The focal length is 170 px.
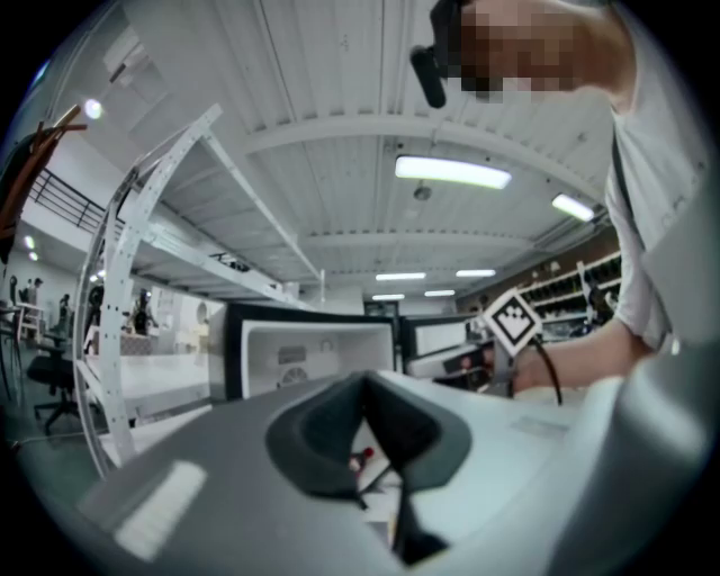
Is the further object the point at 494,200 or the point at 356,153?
the point at 494,200

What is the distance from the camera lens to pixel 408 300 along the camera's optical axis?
5355mm

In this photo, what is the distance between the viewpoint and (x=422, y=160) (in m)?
1.165

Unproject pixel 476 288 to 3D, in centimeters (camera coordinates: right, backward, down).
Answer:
(380.5, -494.8, 3.7)

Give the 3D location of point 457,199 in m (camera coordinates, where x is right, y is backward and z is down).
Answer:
(1.357, -2.038, -1.236)

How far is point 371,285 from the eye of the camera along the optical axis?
16.463 ft

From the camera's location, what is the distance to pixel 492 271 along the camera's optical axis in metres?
4.028

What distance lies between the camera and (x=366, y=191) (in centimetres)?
195.3

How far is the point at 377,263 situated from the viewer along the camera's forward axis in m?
4.096

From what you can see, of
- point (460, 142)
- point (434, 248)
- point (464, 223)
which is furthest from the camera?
point (434, 248)

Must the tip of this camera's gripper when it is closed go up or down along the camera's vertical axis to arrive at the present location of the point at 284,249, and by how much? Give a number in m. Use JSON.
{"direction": "up", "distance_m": 0.351}

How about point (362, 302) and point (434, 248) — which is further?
point (362, 302)

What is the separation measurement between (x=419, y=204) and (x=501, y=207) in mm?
1394

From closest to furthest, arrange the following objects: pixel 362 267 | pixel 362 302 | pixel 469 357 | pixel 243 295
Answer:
pixel 469 357, pixel 243 295, pixel 362 267, pixel 362 302

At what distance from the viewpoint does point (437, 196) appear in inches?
79.22

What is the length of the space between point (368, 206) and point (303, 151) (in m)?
1.121

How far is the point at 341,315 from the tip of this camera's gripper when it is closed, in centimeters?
22.5

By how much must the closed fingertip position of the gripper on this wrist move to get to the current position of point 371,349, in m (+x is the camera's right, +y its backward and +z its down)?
(0.025, -0.376, 0.131)

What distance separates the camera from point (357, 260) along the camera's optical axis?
3888 mm

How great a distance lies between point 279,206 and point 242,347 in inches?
86.15

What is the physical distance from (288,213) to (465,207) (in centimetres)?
259.0

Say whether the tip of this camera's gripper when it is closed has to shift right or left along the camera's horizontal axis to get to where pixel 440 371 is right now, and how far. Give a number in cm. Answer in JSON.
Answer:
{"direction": "right", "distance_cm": 9.3}

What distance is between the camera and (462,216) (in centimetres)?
239.1

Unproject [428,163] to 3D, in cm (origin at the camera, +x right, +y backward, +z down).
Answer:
(56.8, -118.9, -104.7)

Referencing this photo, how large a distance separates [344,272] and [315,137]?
3.516 metres

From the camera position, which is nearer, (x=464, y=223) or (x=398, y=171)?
(x=398, y=171)

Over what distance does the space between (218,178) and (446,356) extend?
974 mm
